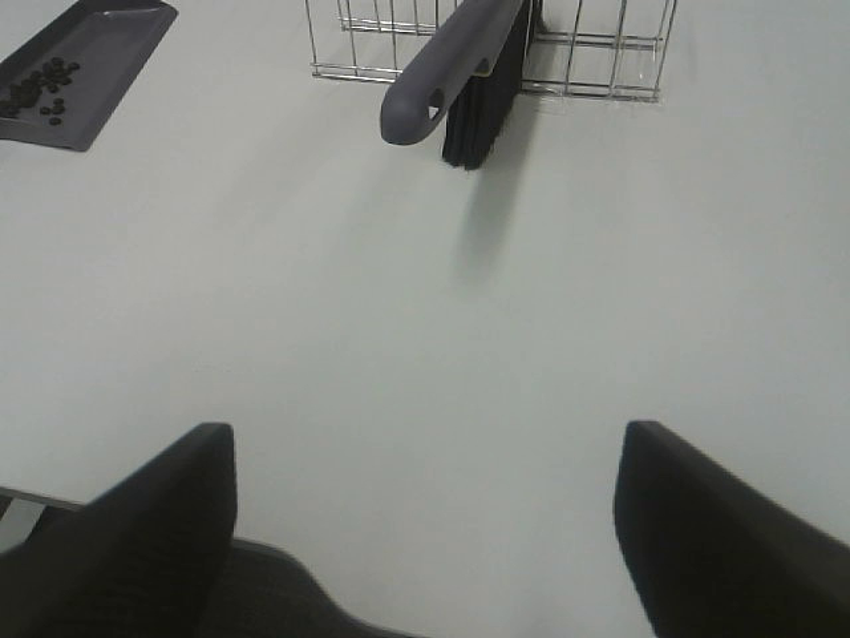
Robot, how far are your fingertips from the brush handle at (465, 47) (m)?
0.310 metres.
